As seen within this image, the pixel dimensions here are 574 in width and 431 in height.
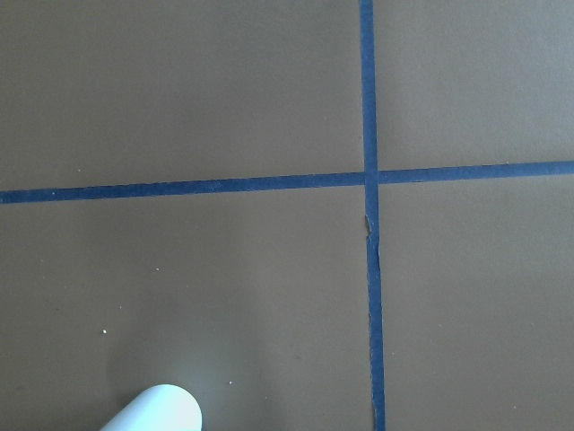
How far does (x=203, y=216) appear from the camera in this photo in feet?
1.055

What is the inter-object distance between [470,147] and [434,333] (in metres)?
0.147

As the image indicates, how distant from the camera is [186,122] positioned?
0.316 meters

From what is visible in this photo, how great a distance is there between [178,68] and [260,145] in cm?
8.4

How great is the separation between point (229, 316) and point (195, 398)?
73mm

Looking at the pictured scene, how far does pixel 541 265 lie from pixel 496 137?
4.15 inches

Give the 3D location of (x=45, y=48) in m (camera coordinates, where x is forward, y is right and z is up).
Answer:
(0.313, -0.184, 0.126)

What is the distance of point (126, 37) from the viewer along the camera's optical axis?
0.312m

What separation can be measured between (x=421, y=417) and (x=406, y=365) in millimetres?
45

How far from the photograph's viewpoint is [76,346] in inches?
12.99

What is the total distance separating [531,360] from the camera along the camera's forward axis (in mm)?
328

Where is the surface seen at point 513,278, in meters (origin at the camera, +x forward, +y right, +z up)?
(0.323, 0.176, -0.050)

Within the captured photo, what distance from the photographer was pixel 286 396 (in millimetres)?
332

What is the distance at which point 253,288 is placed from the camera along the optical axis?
326 mm

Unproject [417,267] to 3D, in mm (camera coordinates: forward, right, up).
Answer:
(323, 101, -41)

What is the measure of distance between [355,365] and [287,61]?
242mm

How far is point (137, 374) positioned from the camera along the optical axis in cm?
33.1

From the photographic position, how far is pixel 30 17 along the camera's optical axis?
1.022ft
